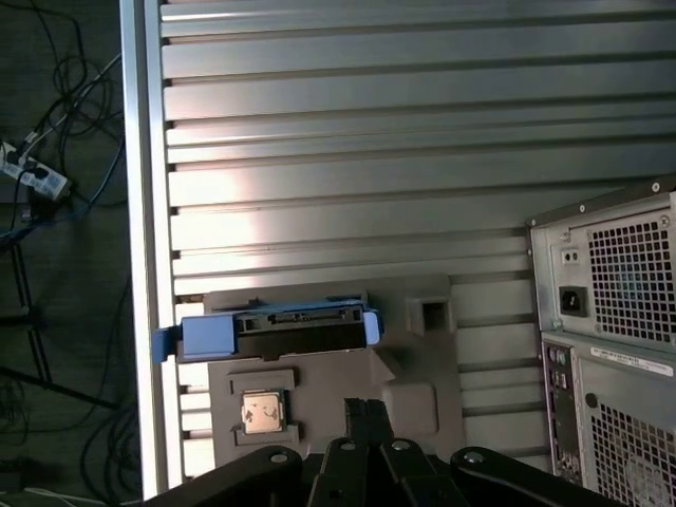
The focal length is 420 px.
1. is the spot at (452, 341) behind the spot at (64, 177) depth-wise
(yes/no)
no
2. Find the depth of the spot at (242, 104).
~38.3cm
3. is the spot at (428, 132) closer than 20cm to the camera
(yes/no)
no
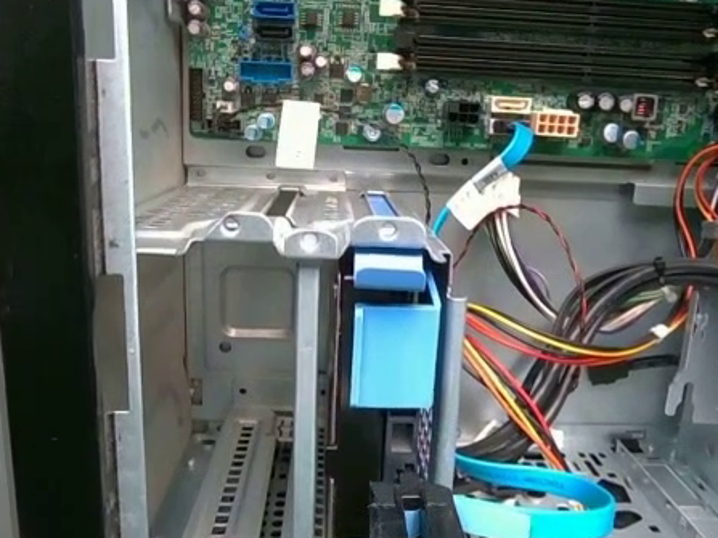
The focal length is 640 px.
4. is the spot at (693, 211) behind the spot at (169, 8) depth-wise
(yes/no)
yes
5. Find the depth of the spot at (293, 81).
~26.9cm
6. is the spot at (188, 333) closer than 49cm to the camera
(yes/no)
yes
